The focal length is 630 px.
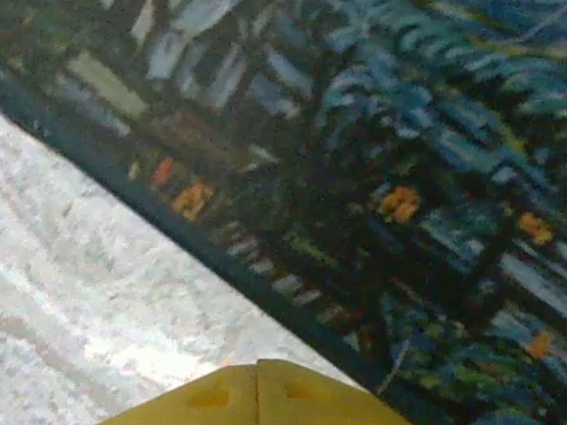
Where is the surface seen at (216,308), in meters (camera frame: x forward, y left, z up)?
(0.136, 0.014, -0.020)

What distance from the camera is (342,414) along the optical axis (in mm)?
77

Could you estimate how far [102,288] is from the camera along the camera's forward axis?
141 millimetres

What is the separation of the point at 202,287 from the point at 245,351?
1.6 cm

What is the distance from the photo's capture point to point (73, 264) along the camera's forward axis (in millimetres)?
142

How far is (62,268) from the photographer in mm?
142

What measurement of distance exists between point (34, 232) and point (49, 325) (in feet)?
0.072

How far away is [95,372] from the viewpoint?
5.71 inches

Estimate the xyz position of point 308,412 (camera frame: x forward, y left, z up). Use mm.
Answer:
(77, -3, -24)

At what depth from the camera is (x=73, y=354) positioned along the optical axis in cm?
14.5

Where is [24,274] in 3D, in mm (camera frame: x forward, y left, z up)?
(145, 60, -14)

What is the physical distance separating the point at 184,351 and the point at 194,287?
15mm

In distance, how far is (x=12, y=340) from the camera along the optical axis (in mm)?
148

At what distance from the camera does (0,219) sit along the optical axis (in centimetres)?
14.4

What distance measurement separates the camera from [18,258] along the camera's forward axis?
144mm
